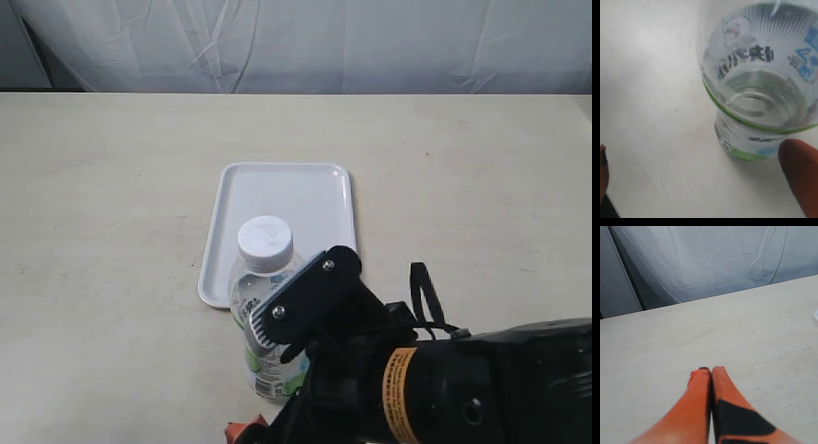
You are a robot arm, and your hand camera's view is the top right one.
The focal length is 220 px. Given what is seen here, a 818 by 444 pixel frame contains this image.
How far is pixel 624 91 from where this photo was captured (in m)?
0.264

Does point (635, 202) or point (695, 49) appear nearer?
point (635, 202)

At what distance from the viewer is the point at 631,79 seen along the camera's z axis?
269mm

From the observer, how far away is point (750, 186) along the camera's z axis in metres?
0.219

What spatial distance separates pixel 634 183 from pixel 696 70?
5.58 inches

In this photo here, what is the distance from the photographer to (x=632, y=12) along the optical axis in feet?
1.006

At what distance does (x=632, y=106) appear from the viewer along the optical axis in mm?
256

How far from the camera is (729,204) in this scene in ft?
0.706

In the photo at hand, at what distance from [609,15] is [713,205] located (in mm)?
281

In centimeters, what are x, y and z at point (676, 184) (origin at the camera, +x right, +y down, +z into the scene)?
(-3.2, 7.5, 22.4)

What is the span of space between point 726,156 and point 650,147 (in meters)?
0.080

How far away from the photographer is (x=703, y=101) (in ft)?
0.826

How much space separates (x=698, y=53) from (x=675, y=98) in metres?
0.065

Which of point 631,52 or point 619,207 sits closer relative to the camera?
point 619,207

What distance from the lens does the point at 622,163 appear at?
0.234m

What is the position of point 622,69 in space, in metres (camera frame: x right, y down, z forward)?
(-0.109, -0.050, 0.276)

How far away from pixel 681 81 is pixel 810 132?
0.147 m

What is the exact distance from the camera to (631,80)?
0.882 ft

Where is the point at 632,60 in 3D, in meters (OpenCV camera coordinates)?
(-0.098, -0.062, 0.279)
